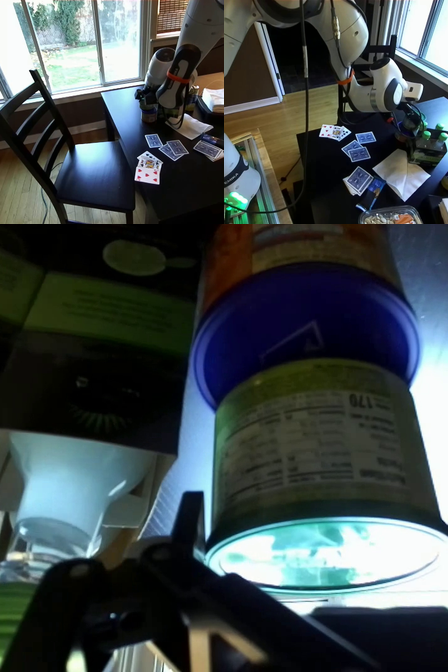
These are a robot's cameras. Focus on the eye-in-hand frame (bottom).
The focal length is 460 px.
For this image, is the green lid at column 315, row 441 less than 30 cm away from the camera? Yes
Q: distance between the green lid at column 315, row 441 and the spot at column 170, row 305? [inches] 3.5 in
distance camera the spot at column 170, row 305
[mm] I'd say 177 mm.
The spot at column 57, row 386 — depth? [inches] It's 5.8 in away.
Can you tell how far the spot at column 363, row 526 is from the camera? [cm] Close to 11.7 cm.
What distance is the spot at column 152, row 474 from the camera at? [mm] I'd estimate 157 mm.
